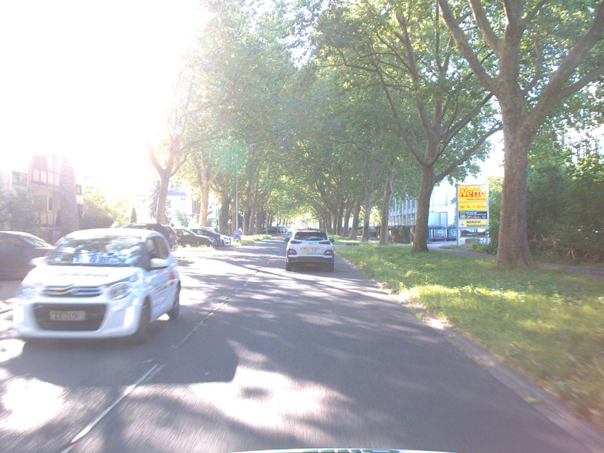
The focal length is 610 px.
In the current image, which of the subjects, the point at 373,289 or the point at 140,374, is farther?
the point at 373,289

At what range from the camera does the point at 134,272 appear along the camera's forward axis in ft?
28.2

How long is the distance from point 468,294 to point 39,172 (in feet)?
122

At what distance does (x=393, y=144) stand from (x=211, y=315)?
114 ft

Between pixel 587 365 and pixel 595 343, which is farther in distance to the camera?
pixel 595 343

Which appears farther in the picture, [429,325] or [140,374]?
[429,325]

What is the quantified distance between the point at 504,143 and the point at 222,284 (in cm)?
955

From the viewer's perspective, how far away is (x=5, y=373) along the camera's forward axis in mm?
6518

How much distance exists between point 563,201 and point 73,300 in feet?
89.3

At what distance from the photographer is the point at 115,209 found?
51.7m

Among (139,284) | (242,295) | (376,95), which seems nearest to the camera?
(139,284)

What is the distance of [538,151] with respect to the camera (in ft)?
100

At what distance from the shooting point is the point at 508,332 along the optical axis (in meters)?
8.21

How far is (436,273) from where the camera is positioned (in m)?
18.1

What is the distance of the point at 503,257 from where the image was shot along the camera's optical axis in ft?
61.9

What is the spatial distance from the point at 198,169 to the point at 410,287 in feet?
136

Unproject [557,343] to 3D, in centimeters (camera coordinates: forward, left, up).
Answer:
(710, -301, -131)

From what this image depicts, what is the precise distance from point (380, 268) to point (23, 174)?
27610 millimetres

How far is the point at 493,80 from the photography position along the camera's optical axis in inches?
742

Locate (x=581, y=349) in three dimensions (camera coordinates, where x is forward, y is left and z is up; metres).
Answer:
(6.80, -3.15, -1.33)

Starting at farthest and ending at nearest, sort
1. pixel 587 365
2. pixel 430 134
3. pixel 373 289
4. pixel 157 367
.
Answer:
pixel 430 134
pixel 373 289
pixel 157 367
pixel 587 365

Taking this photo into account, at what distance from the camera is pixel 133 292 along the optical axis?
27.5ft

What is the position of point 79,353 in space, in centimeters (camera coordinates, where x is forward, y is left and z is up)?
(770, 277, -151)
